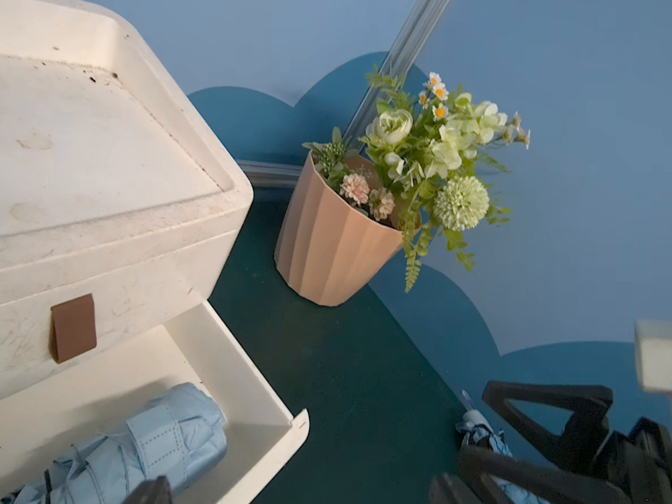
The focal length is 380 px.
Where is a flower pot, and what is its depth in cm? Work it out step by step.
Position in the image: (332, 250)
Opposite edges: (287, 209), (368, 279)
Span in pixels = √((368 - 287)² + (279 - 209)²) = 107 px
True span ≈ 15.3 cm
Distance = focal length × true span / span in pixels = 380 × 15.3 / 107 = 54.3 cm
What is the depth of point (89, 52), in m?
0.29
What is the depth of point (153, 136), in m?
0.28
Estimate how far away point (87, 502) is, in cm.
22.0
